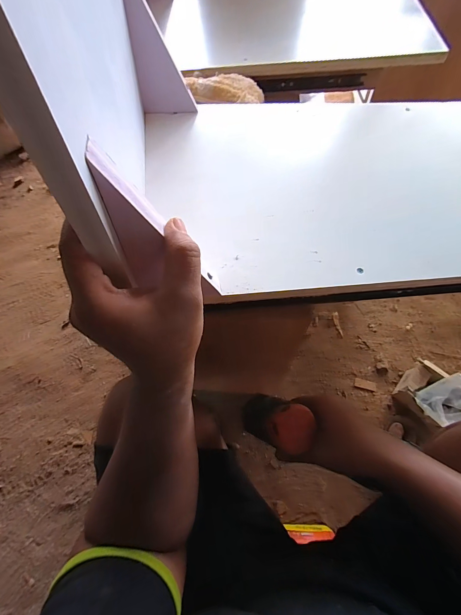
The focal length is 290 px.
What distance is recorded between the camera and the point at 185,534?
1.031 ft

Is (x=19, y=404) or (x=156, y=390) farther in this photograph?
(x=19, y=404)

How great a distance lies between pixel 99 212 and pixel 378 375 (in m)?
0.90

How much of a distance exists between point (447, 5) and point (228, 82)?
3.014ft

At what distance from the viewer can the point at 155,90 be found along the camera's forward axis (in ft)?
1.30

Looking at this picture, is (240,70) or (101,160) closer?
(101,160)

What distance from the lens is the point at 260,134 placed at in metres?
0.44

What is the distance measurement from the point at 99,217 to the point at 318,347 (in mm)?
834

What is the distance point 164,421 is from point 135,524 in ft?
0.37

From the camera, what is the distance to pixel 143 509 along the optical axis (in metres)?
0.28

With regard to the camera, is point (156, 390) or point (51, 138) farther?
point (156, 390)

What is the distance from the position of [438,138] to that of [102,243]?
50.2 cm

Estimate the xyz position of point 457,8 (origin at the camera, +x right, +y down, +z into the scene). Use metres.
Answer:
(0.670, -0.884, 0.865)

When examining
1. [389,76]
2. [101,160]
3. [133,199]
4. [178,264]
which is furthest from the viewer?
[389,76]

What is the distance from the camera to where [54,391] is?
2.901ft

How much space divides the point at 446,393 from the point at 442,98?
3.389ft

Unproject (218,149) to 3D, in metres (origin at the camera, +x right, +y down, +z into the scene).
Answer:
(-0.018, -0.230, 0.427)

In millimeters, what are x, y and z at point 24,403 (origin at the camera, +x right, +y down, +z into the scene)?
(-615, 287, 875)

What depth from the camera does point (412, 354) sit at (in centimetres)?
89.1

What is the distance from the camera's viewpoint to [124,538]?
27.6cm

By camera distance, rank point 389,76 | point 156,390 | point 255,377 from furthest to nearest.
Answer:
point 389,76 → point 255,377 → point 156,390

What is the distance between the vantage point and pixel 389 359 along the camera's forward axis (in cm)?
88.1

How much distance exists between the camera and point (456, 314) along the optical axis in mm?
928
